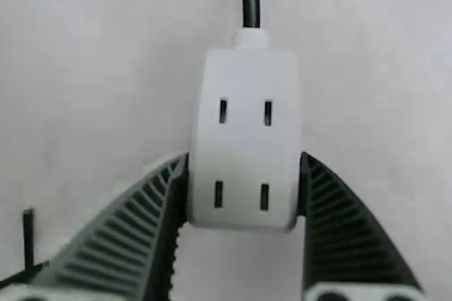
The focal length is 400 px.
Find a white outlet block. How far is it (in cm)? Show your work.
Pixel: (244, 122)
Opposite edges: (239, 228), (256, 28)
Span in pixels = sqrt((256 - 239)^2 + (228 - 28)^2) = 201 px
Physical span: about 5.8 cm
Depth = focal length * physical span / span in pixels = 400 * 5.8 / 201 = 11.5 cm
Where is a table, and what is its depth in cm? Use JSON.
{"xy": [409, 13], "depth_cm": 13.7}
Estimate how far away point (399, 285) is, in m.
0.08
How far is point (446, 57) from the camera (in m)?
0.14
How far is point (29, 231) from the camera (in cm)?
17.1
